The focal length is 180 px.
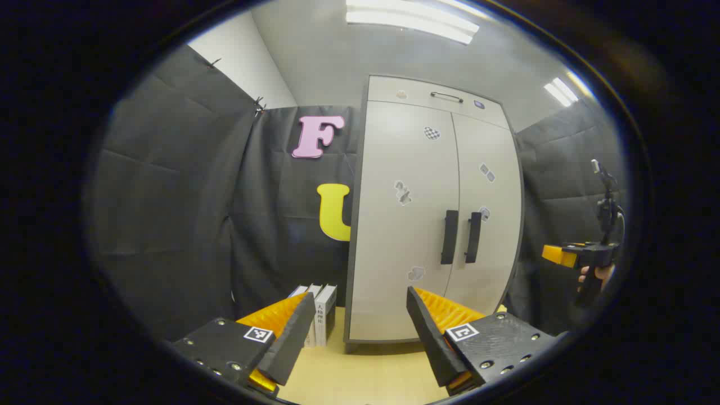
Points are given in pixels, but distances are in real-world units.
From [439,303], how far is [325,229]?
2.684 feet

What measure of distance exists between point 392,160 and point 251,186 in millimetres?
823

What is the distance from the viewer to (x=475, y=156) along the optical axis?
0.435 m

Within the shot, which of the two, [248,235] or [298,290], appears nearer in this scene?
[298,290]

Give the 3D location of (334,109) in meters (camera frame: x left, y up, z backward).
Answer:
(0.160, 0.721, -1.030)

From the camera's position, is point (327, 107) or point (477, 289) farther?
point (327, 107)

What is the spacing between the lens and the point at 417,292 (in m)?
0.130

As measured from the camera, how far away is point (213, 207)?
68.5cm

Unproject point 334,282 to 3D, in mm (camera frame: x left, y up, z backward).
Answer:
(130, -468, -866)

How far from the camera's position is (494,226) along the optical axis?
0.425m

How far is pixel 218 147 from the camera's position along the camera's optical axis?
69.1 cm

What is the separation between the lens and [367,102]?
44.6 centimetres

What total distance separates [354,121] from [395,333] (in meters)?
1.207

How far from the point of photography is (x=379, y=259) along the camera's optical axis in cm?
42.6

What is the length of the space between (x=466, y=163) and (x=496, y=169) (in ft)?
0.425

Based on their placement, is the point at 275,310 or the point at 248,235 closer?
the point at 275,310

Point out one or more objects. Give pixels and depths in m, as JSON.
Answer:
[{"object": "shoe cabinet", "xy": [433, 213], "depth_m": 0.428}]

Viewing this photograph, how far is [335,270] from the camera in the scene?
0.875 m
